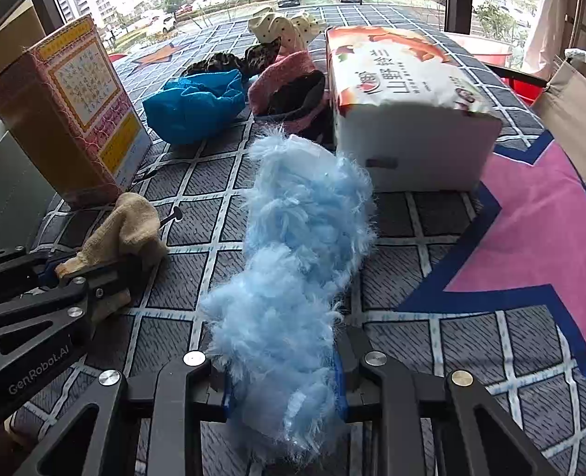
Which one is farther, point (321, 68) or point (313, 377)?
point (321, 68)

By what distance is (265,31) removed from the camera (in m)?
0.228

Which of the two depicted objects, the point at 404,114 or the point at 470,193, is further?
the point at 470,193

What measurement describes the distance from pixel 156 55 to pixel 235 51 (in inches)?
9.27

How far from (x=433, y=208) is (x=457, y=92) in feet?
0.231

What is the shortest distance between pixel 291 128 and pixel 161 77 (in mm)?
337

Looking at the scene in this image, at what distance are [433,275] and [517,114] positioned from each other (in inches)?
7.66

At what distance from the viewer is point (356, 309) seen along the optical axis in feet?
0.432

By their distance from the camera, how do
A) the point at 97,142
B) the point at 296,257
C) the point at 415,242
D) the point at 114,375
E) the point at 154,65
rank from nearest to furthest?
1. the point at 114,375
2. the point at 296,257
3. the point at 415,242
4. the point at 97,142
5. the point at 154,65

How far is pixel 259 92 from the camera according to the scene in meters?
0.187

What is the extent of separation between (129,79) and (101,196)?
14.06 inches

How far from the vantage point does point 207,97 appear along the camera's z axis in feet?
0.646

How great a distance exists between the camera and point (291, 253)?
0.097 meters

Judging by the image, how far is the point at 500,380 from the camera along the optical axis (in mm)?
97

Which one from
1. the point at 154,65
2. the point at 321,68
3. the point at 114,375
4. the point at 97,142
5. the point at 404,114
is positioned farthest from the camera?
the point at 154,65

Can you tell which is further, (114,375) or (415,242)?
(415,242)

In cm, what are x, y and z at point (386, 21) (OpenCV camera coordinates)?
(17.1, -38.2, 38.4)

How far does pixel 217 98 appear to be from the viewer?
20.1 cm

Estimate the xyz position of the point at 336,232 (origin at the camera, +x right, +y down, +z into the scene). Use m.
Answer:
(0.016, -0.002, 0.103)

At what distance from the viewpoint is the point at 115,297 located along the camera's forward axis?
0.135 metres

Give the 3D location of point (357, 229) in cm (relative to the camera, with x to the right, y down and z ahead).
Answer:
(2.5, -0.3, 10.7)

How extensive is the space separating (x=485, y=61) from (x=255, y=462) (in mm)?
957

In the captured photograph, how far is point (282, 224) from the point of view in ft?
0.328
